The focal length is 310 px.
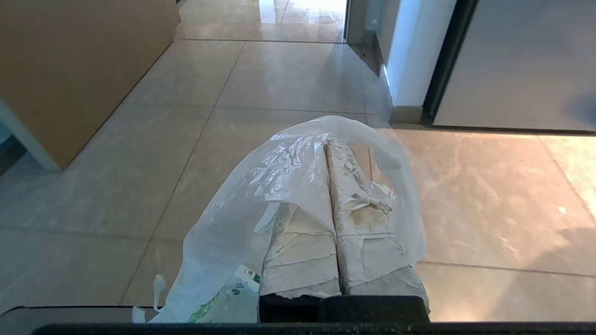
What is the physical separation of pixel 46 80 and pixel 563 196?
159.4 centimetres

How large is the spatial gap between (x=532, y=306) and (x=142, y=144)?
122.7 centimetres

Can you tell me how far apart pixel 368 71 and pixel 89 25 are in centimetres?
111.8

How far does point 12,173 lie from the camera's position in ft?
3.296

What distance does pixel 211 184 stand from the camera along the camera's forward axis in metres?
0.963

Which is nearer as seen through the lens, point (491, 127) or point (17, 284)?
point (17, 284)

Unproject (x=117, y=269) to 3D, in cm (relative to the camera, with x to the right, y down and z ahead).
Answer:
(-45.6, 25.8, 77.0)

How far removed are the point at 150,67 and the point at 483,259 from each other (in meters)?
1.545

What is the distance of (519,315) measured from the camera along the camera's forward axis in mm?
689

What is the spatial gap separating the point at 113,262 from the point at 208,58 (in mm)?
1095

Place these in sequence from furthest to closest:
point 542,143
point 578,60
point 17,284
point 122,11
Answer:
point 122,11 > point 542,143 > point 578,60 > point 17,284

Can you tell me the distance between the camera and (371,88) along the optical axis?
132.6 cm

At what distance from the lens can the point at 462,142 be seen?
3.555 ft

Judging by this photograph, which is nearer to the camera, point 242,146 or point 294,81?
point 242,146

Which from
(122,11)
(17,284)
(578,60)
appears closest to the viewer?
(17,284)

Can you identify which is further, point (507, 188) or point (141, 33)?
point (141, 33)

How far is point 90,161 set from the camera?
3.413ft

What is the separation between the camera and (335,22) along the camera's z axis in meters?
1.826

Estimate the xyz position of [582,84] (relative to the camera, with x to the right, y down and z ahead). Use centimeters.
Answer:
(90.5, -26.3, 97.5)

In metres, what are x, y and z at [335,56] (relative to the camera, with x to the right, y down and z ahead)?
(0.182, -0.551, 1.532)

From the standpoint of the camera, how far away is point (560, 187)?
93.8 cm

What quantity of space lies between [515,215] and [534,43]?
50.3cm

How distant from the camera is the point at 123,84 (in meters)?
1.279
